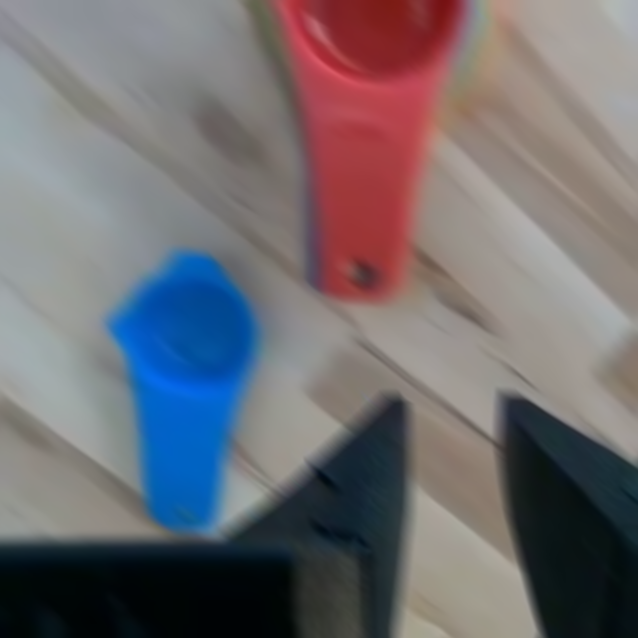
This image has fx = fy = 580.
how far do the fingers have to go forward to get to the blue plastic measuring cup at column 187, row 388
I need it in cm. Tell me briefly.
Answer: 12.2 cm or so.
